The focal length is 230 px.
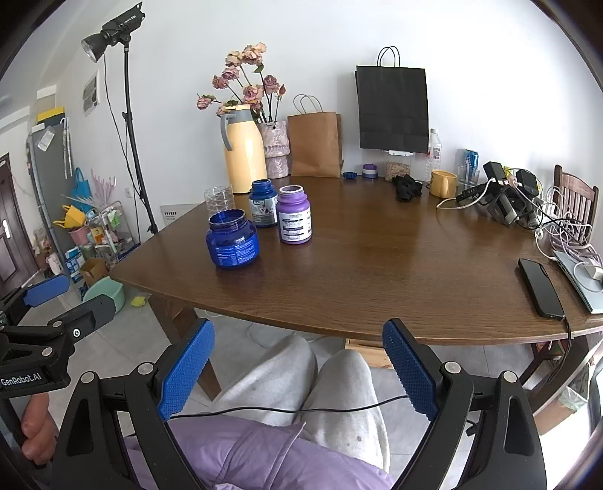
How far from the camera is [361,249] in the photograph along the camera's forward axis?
0.40 m

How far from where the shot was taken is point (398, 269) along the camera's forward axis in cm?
34.0

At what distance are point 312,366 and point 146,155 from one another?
4.917 ft

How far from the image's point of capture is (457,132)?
66.0cm

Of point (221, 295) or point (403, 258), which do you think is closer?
point (221, 295)

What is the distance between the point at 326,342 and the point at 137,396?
3.593 ft

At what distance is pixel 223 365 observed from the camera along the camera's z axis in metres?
0.97

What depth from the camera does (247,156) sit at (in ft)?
2.29

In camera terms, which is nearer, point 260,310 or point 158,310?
point 260,310

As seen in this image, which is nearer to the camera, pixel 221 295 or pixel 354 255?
pixel 221 295

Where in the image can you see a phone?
(541, 288)

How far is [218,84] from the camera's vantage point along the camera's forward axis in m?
0.68

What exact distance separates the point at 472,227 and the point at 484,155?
53.0 centimetres

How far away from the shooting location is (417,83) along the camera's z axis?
0.54 meters

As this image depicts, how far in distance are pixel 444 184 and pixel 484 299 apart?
18.47 inches

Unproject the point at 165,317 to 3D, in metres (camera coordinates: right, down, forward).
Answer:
(-0.330, 0.153, 0.491)

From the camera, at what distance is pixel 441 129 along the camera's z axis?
0.68 meters

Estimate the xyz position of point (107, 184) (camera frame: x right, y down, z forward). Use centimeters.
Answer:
(-164.1, -60.6, 141.0)
